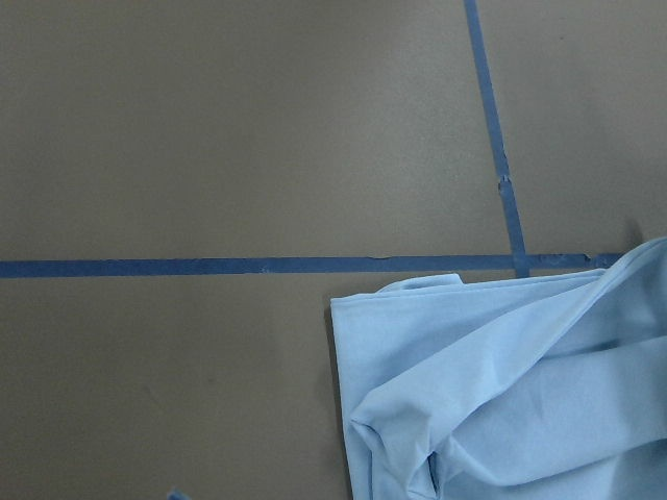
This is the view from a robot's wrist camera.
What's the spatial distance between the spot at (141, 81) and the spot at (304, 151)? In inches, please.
approx. 4.7 in
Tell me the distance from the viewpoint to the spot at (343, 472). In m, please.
approx. 0.265 m
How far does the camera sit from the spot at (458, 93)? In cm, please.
approx. 35.5 cm
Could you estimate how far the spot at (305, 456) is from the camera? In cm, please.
approx. 26.5 cm
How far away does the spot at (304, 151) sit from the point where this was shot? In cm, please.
approx. 32.2 cm
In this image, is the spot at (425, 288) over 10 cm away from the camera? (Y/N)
Y
